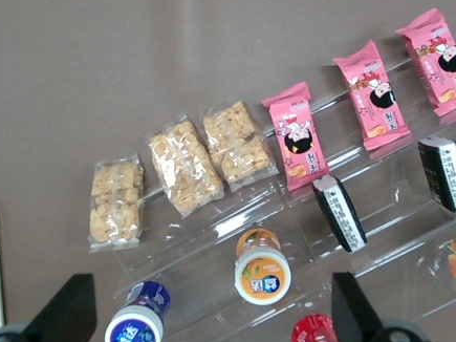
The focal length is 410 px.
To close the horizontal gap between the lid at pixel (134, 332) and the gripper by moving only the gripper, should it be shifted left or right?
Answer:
left
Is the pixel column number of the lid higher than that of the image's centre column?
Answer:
no
